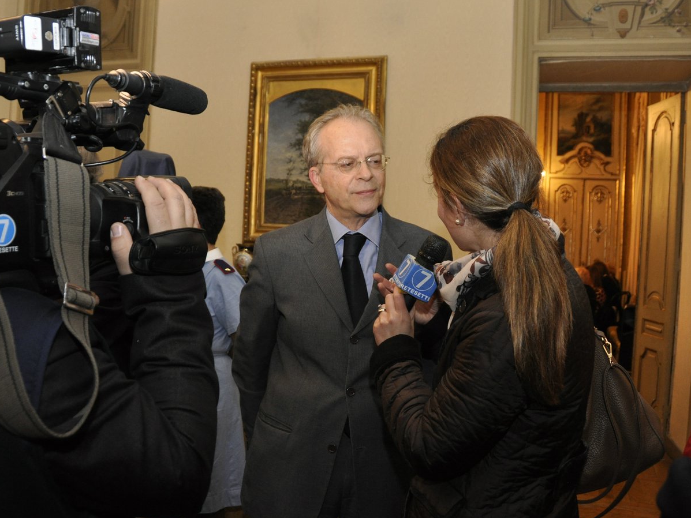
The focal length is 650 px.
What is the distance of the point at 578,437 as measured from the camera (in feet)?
4.92

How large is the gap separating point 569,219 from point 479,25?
6.28 m

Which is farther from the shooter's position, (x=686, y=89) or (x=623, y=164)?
(x=623, y=164)

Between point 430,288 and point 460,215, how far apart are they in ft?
0.72

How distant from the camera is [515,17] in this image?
435 cm

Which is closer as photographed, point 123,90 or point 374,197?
point 123,90

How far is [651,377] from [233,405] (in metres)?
4.07

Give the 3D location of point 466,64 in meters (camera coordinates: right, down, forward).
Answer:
(0.82, -1.33, 4.43)

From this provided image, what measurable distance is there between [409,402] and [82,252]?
0.89m

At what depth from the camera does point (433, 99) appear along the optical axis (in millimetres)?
4498

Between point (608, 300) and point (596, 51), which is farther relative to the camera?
point (608, 300)

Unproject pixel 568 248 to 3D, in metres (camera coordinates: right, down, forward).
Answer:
(3.42, -0.17, 10.08)

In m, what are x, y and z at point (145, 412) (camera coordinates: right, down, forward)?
(-0.27, 0.21, 0.86)

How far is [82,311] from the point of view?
820mm

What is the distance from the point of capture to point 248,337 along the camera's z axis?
222 centimetres

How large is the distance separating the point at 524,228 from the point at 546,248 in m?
0.06

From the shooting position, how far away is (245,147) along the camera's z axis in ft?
16.3

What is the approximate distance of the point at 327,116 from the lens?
2.37m

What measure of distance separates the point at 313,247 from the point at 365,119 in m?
0.52

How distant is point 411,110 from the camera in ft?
14.9

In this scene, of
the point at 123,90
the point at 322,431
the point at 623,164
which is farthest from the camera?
the point at 623,164

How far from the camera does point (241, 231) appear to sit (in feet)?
16.3

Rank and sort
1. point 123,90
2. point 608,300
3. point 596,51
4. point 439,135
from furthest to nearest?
point 608,300, point 596,51, point 439,135, point 123,90
